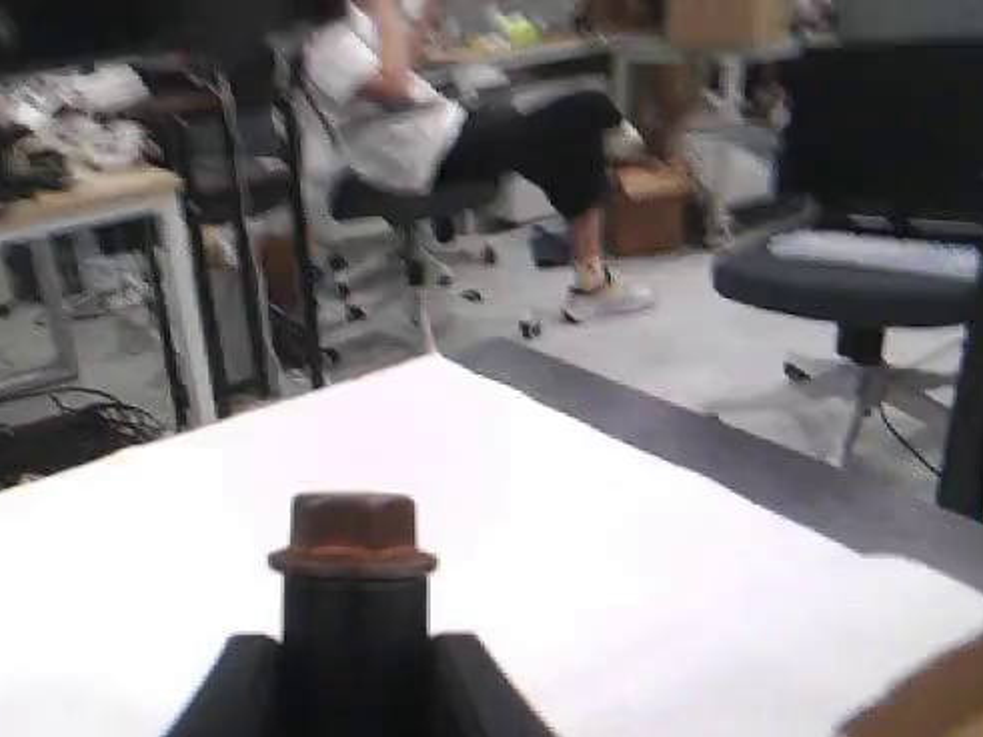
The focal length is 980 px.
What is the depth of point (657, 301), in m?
2.75
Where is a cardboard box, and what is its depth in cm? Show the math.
Pixel: (651, 195)
Edges: (641, 255), (657, 163)
Span in pixels = √((657 − 641)² + (255 − 163)²) = 93 px
True span ≈ 28.1 cm
Depth = focal length × true span ÷ span in pixels = 980 × 28.1 ÷ 93 = 296.1 cm
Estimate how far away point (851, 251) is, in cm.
175.2
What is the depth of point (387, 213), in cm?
238.5
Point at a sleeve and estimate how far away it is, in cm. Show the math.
Pixel: (343, 61)
Edges: (313, 85), (360, 38)
Span in pixels = √((360 − 313)² + (85 − 38)²) = 66 px
True span ≈ 14.1 cm
Depth = focal length × true span ÷ span in pixels = 980 × 14.1 ÷ 66 = 209.4 cm
